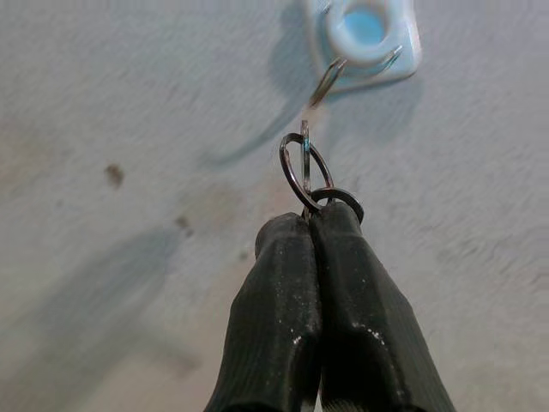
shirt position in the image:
Not found.
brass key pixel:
Not found.
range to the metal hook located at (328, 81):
145 millimetres.
